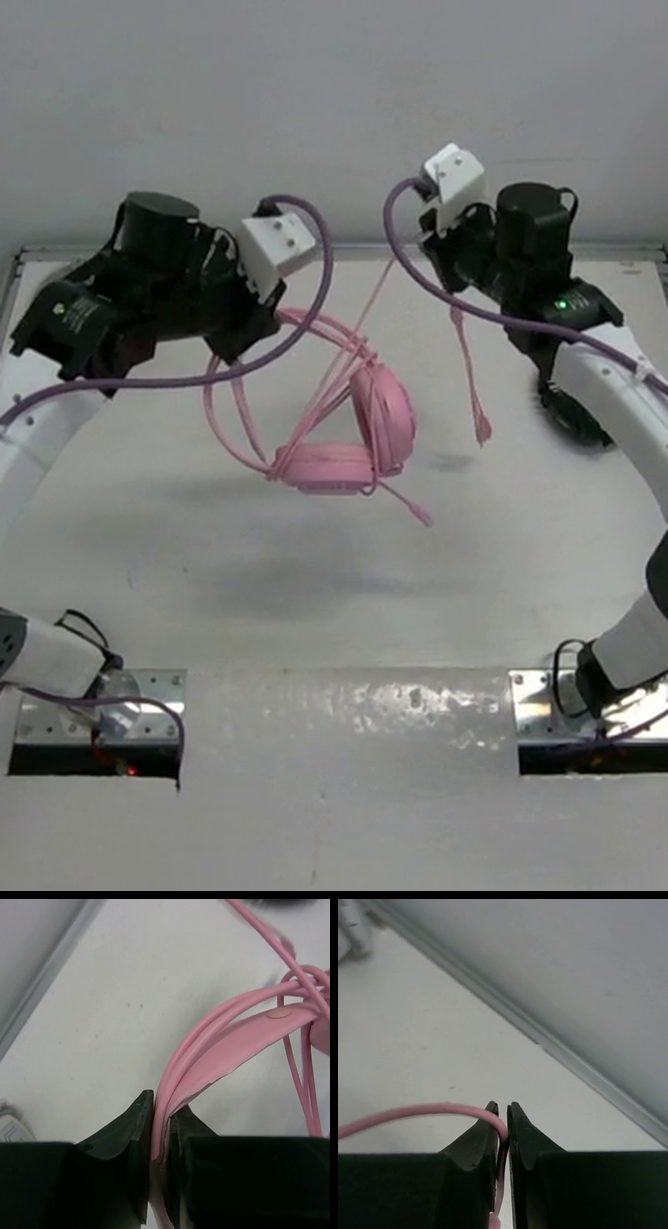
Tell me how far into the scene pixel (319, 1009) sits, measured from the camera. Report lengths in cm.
11.5
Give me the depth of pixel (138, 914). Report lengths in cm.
56.3
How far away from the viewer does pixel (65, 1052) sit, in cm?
55.1
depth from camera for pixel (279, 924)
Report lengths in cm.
49.5
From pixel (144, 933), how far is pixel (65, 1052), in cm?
29.2
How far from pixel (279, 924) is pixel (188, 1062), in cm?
50.4
